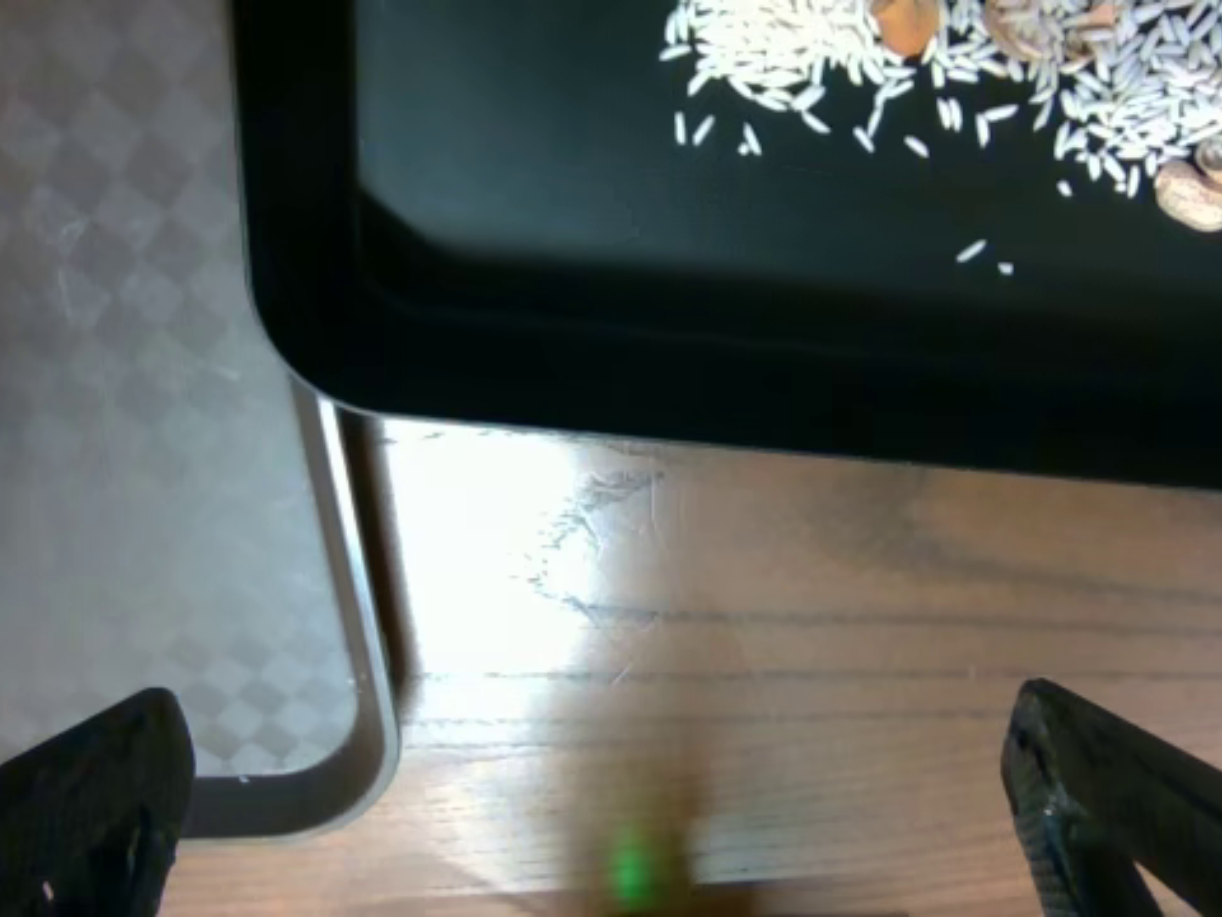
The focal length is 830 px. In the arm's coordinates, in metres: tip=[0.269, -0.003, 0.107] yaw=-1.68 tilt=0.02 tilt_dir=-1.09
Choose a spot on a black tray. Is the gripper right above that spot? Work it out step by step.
Black tray: pixel (533, 268)
Spot straight below the gripper: (575, 398)
Gap right in the image ≈ -0.010 m
Gap up in the image ≈ 0.033 m
Image right, in the arm's axes = (cos(yaw), sin(yaw)) = (cos(-1.68), sin(-1.68)) = (-0.109, -0.994)
Image up, in the arm's axes = (-sin(yaw), cos(yaw)) = (0.994, -0.109)
Move = gap right × image right + gap up × image up = -0.010 × (-0.109, -0.994) + 0.033 × (0.994, -0.109) = (0.034, 0.006) m
New position = tip + move = (0.269, -0.003) + (0.034, 0.006) = (0.303, 0.003) m
Distance to move = √(0.034² + 0.006²) = 0.035 m
Lined up (within 0.02 m)? 0.035 ≥ 0.02, so no
